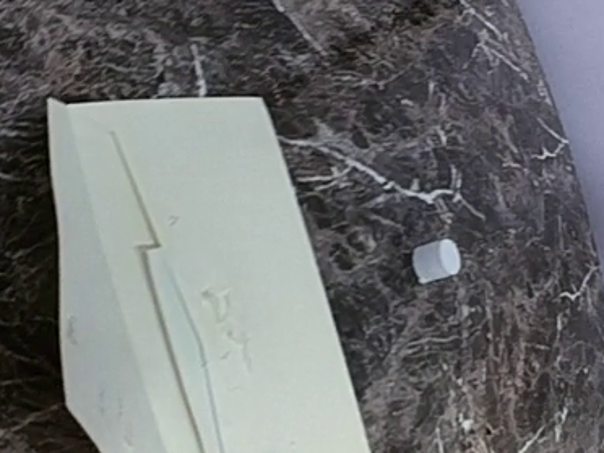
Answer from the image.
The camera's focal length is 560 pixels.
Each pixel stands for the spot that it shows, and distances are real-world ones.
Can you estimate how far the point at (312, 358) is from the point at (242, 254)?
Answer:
6.2 centimeters
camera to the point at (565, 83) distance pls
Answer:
77.8 centimeters
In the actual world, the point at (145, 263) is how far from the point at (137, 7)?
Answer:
12.7 centimeters
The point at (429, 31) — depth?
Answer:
47.4 centimeters
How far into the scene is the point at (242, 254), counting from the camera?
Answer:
25.2 centimeters
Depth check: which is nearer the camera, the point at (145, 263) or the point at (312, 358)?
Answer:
The point at (145, 263)
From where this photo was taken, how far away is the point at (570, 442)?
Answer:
49.3 centimeters
